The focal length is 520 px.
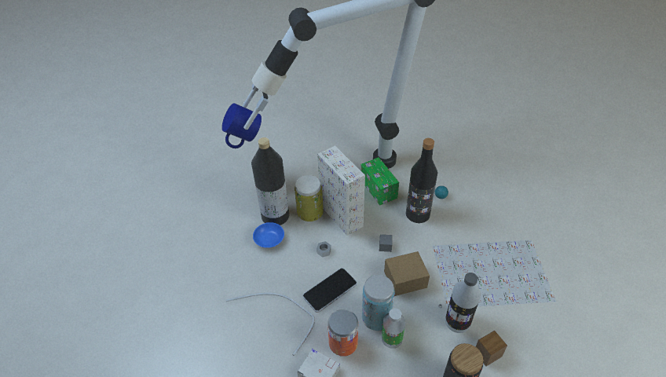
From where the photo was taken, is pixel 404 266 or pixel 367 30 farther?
pixel 367 30

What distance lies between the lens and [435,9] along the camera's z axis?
249.5cm

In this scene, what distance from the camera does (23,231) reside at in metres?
1.608

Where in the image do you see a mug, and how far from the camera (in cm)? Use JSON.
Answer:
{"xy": [238, 123], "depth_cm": 145.8}

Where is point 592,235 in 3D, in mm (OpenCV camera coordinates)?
(775, 140, 1551)

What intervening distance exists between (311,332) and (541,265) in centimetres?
68.0

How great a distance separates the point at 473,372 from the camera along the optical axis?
3.743 ft

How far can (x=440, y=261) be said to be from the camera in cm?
149.7

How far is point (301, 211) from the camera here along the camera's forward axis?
1.578 meters

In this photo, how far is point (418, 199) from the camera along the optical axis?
152.0cm

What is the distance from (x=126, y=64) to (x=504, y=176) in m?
1.614

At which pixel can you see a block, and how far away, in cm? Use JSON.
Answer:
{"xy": [386, 243], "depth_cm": 150.2}

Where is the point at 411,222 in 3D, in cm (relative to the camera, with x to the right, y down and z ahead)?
(24.1, 10.5, 159.9)

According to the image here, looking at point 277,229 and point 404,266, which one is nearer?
point 404,266

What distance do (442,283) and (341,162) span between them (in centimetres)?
44.0

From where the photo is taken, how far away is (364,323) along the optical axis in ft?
4.439

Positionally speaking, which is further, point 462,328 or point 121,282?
point 121,282

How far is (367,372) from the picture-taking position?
4.190 ft

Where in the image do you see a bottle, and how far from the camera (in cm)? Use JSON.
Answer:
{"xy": [462, 304], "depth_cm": 124.5}

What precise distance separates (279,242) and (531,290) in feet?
2.370
